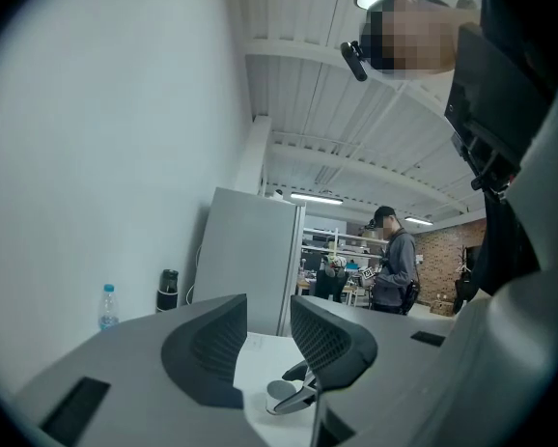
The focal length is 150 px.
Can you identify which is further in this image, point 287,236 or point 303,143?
point 303,143

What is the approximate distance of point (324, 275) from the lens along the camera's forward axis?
2.091 meters

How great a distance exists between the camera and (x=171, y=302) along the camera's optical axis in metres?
0.527

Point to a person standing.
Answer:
(395,261)

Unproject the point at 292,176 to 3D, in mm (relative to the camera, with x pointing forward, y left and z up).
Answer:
(3311, -333, 1107)

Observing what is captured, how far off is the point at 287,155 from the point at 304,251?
2106 mm

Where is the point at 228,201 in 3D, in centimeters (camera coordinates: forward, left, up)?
(78.9, 28.6, 12.6)

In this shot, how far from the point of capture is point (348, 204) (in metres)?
3.945

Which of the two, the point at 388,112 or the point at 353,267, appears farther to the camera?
the point at 353,267

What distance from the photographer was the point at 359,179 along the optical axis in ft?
9.521

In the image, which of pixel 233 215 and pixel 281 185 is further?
pixel 281 185

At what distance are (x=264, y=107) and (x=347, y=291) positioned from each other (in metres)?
3.227

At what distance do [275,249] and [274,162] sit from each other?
251.6cm

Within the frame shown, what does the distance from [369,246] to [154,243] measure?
4690 mm

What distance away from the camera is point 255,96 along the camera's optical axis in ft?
4.771

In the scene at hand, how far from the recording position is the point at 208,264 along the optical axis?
2.332 ft

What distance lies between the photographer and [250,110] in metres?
1.454

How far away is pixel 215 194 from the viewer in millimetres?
777
